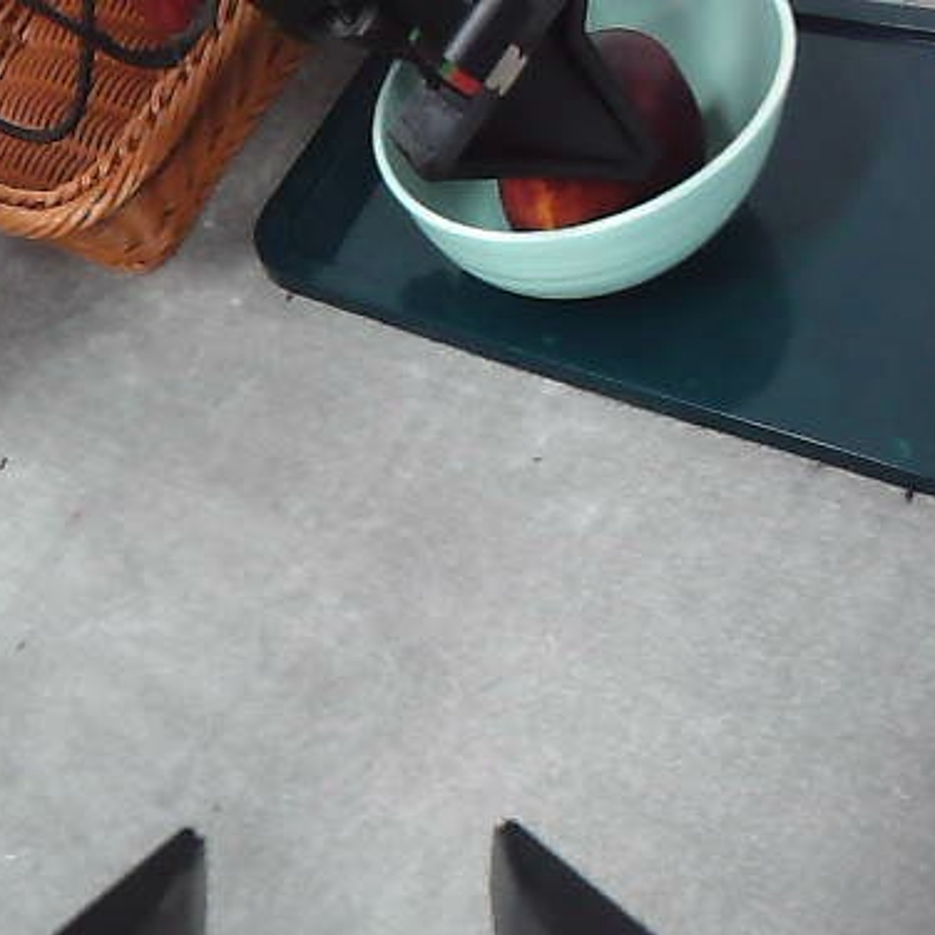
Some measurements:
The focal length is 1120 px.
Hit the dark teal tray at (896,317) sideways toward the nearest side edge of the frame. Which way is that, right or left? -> Right
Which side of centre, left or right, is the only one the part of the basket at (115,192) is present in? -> Left
